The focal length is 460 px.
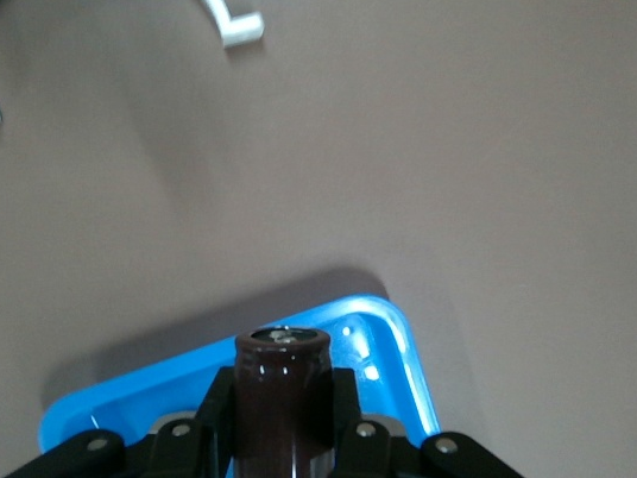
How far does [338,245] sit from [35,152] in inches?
8.24

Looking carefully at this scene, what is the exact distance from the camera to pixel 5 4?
0.27 m

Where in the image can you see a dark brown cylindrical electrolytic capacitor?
(277, 402)

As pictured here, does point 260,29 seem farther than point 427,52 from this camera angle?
No

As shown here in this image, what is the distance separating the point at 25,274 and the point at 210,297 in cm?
12.5

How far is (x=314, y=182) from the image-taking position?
1.045 feet

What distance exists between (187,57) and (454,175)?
19.8cm

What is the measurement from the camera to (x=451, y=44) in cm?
30.9

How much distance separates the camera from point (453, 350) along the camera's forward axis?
14.23 inches

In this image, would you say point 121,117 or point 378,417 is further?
point 121,117

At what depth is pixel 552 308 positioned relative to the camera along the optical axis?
363 millimetres

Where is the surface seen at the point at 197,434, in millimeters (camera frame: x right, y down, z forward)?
(-30, 49, 116)

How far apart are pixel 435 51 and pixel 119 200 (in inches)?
9.23

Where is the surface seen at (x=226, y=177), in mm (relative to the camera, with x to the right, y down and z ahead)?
(-62, -41, 311)

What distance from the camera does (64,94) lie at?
287 mm

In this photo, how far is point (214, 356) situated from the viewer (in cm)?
30.4

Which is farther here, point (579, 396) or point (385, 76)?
point (579, 396)

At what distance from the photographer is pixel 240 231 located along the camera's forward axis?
32.0 cm
